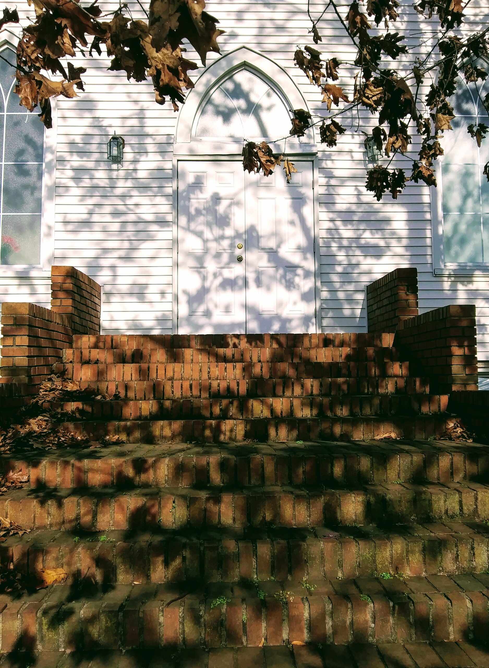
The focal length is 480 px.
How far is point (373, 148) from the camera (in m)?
6.19
